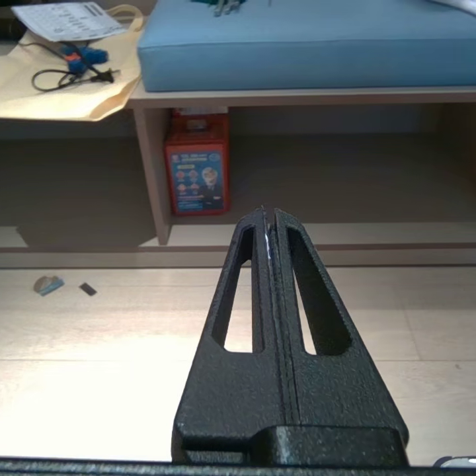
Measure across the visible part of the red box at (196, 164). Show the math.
Actual size ≈ 19.7 cm
Endpoints: (196, 130), (198, 214)
Size in the image = √((198 − 196)² + (214 − 130)²) = 84 px
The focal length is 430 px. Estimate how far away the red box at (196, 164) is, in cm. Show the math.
Depth = focal length × actual size / size in the image = 430 × 19.7 / 84 = 100.8 cm
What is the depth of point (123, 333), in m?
0.888
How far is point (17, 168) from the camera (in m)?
1.198
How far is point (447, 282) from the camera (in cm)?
96.7
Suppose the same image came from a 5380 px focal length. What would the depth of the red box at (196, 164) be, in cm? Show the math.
Depth = focal length × actual size / size in the image = 5380 × 19.7 / 84 = 1261.7 cm
